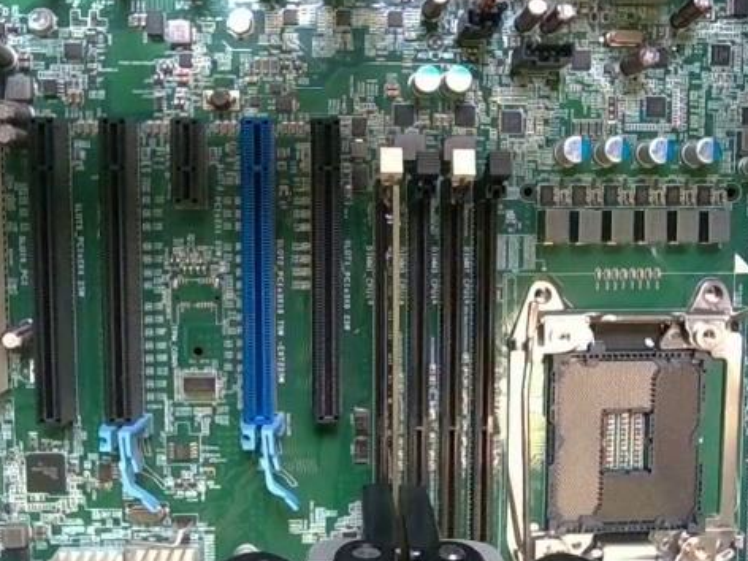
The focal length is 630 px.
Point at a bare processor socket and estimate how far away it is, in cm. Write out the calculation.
Position in the image: (626, 436)
Endpoints: (506, 423), (739, 423)
Size in pixels = 739 − 506 = 233 px
Real size ≈ 7.9 cm
Depth = focal length × real size ÷ size in pixels = 630 × 7.9 ÷ 233 = 21.4 cm
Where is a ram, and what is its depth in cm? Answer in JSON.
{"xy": [395, 341], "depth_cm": 19.4}
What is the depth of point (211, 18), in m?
0.19
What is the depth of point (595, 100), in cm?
19.7
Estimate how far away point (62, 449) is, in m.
0.19
